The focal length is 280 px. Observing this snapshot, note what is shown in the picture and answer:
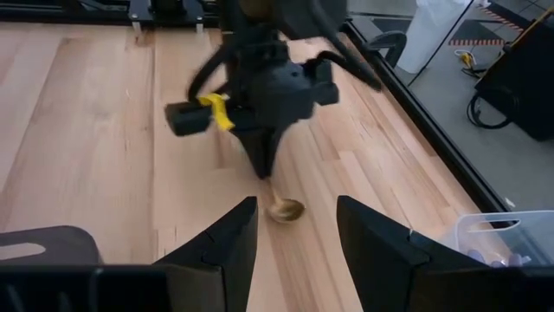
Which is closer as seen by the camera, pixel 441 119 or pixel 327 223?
pixel 327 223

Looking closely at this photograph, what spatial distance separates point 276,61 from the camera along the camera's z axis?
25.0 cm

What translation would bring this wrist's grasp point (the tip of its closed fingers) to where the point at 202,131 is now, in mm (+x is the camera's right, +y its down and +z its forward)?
(-78, -44, 152)

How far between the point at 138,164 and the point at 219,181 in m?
0.092

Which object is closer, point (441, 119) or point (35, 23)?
point (35, 23)

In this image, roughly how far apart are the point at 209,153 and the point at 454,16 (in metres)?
2.118

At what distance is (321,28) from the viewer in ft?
0.660

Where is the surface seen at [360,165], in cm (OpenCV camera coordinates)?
(11.2, 1.0, 36.9)

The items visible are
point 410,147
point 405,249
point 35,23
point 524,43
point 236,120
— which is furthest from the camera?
point 524,43

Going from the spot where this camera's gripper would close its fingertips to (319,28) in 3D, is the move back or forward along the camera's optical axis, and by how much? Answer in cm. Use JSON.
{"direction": "forward", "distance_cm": 9.2}

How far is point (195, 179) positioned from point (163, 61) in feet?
0.767

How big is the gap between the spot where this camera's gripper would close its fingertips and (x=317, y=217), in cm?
20.9

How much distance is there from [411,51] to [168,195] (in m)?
2.245

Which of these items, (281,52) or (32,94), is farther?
(32,94)

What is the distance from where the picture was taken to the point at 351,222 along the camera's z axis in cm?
9.3

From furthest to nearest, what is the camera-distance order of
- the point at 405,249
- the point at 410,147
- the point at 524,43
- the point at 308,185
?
the point at 524,43 > the point at 410,147 > the point at 308,185 > the point at 405,249

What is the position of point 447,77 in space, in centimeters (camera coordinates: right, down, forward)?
(140.1, -66.0, 227.0)

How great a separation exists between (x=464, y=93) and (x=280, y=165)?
93.98 inches

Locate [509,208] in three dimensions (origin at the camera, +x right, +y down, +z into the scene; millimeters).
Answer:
(283, 60, 336)

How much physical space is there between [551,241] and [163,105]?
1.525 ft

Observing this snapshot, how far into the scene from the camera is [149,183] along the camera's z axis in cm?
30.2

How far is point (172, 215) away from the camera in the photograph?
0.929 ft

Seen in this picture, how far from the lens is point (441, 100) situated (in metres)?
2.044

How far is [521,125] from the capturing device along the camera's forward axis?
6.248ft

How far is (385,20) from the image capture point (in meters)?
2.703

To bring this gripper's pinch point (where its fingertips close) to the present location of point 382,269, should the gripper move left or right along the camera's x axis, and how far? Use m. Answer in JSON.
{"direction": "right", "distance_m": 0.018}

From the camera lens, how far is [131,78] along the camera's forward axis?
404 millimetres
